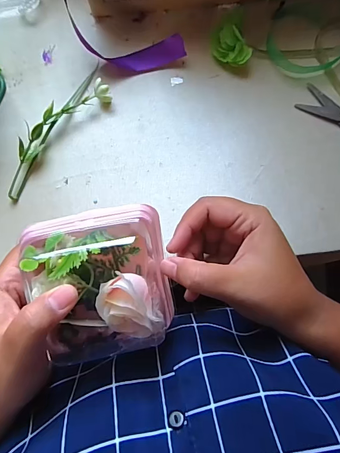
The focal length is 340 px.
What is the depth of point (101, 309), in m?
0.197
